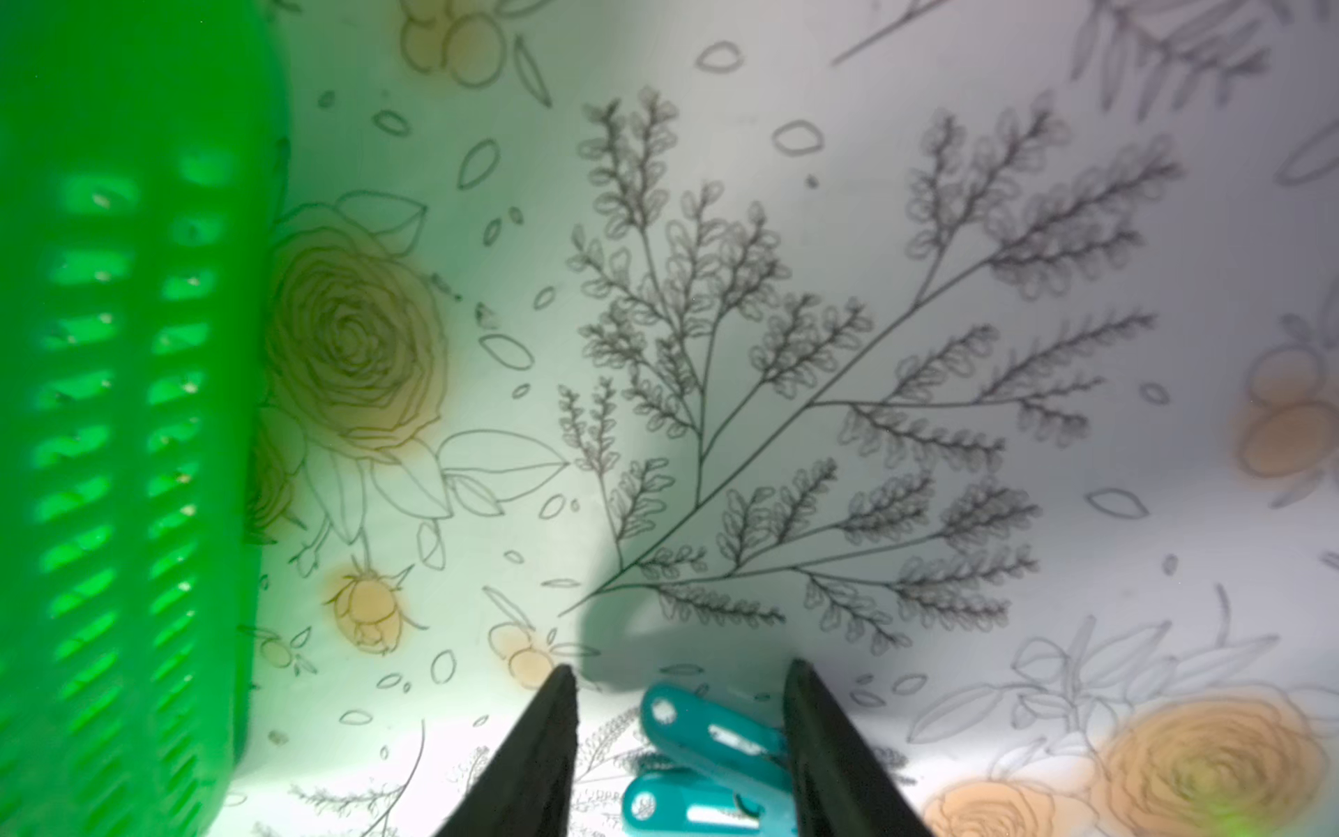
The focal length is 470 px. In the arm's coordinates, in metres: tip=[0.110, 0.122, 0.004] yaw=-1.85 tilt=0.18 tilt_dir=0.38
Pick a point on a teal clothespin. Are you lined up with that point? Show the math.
Teal clothespin: at (727, 789)
Where the gripper would land: (679, 688)
Error right in the picture: about 0.011 m
Error up in the picture: about -0.024 m
Picture right, in the arm's axes = (cos(yaw), sin(yaw)) = (cos(-1.85), sin(-1.85)) = (-0.276, -0.961)
Picture up, in the arm's axes = (-sin(yaw), cos(yaw)) = (0.961, -0.276)
Move = error right * picture right + error up * picture up = 0.011 * (-0.276, -0.961) + (-0.024) * (0.961, -0.276) = (-0.026, -0.004) m
New position = tip + move = (0.110, 0.122) + (-0.026, -0.004) = (0.084, 0.118) m
Length of the move = sqrt((-0.026)^2 + (-0.004)^2) = 0.026 m
Lined up (within 0.02 m)? 0.026 >= 0.02, so no
